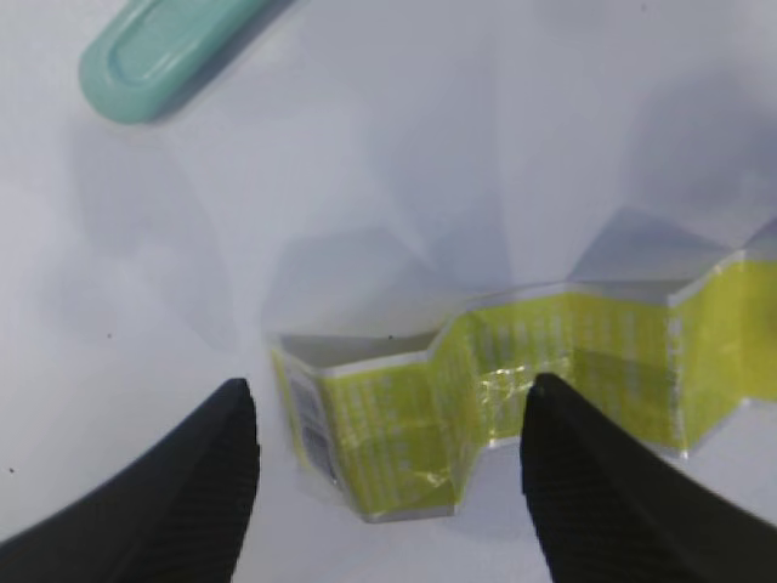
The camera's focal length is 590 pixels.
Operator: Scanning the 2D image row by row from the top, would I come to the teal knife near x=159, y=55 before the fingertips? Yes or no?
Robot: Yes.
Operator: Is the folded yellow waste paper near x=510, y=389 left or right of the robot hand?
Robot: My answer: right.
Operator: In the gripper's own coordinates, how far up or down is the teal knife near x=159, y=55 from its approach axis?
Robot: You'd move 0.064 meters up.
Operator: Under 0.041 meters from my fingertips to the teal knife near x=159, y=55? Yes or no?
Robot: No
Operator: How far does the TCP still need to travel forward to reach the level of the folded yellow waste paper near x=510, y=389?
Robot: I'd say 1 centimeter.
